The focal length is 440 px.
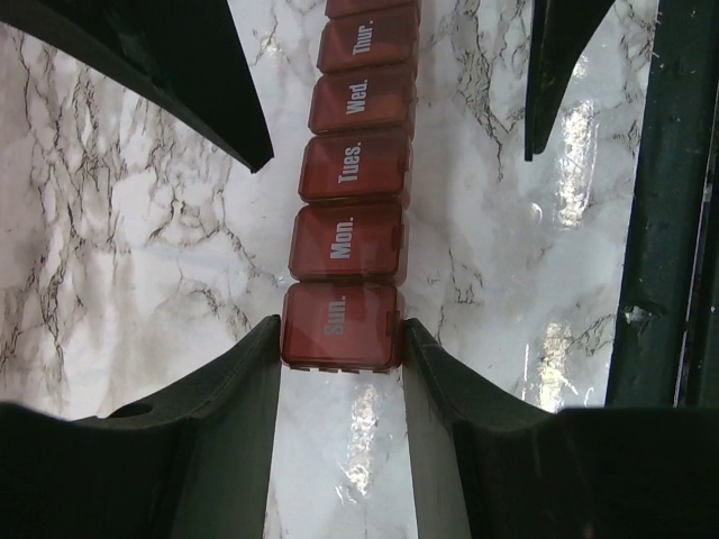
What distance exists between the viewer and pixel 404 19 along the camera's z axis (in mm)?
163

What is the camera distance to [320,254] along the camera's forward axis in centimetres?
14.5

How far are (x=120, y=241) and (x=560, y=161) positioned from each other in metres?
0.240

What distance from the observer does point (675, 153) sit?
0.207 m

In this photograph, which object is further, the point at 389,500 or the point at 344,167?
the point at 389,500

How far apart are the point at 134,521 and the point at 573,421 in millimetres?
56

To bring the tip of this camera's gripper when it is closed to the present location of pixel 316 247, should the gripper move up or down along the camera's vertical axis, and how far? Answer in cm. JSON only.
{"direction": "up", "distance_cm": 2.8}

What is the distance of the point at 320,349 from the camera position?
0.451 ft

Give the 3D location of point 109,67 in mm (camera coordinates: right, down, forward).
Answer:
(-61, -50, 104)

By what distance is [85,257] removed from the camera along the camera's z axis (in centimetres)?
25.6

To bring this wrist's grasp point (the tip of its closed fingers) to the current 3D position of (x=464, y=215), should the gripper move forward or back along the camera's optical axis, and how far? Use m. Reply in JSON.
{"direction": "forward", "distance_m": 0.067}

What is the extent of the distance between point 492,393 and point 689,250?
183mm

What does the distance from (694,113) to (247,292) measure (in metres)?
0.236

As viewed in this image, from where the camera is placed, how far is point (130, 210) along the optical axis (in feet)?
0.823

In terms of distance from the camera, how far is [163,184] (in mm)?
247

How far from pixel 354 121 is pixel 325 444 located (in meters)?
0.159

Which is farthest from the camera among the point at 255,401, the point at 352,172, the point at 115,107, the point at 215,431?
the point at 115,107

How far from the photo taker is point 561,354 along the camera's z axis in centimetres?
20.6

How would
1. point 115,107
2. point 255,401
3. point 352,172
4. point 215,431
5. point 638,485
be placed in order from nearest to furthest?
1. point 638,485
2. point 215,431
3. point 255,401
4. point 352,172
5. point 115,107

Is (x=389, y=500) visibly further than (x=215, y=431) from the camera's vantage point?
Yes

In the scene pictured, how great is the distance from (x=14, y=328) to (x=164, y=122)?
15.5 cm

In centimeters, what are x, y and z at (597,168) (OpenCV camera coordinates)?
(11.0, -5.0, 20.5)

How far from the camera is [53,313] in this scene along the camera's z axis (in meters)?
0.259

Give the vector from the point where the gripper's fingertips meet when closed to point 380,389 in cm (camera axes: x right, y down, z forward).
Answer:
(1.5, 3.9, 7.3)

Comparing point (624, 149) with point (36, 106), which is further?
point (36, 106)

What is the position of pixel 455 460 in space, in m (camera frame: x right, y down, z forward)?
(0.014, 0.028, 0.066)

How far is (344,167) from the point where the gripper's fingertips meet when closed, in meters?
0.056
